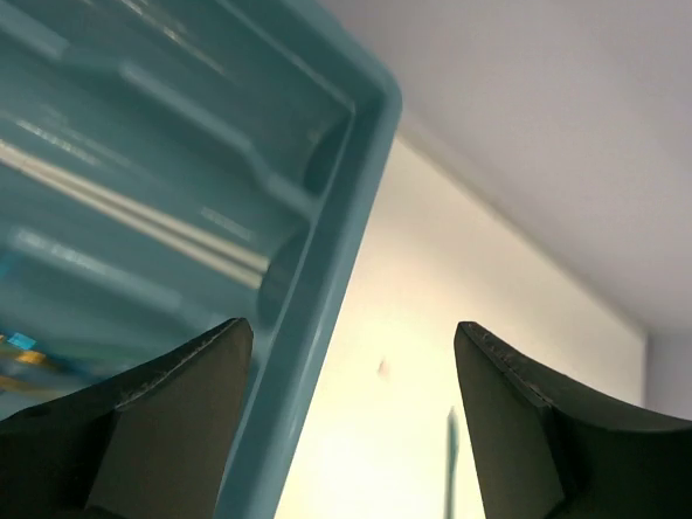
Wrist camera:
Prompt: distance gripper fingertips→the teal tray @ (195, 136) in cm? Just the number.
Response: 23.5

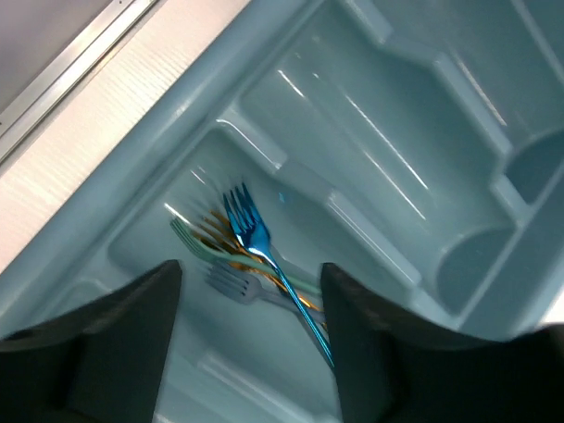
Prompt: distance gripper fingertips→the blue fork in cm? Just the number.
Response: 12.0

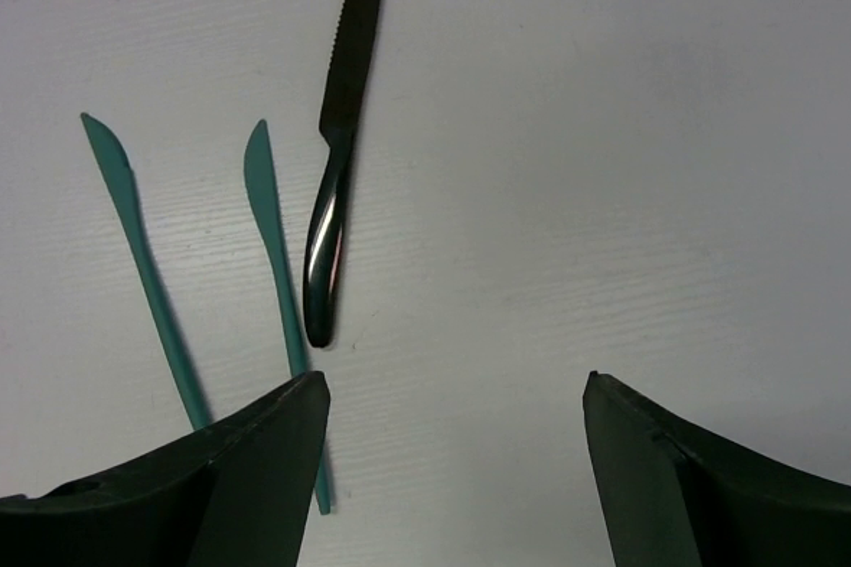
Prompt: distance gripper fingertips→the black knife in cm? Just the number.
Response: 18.6

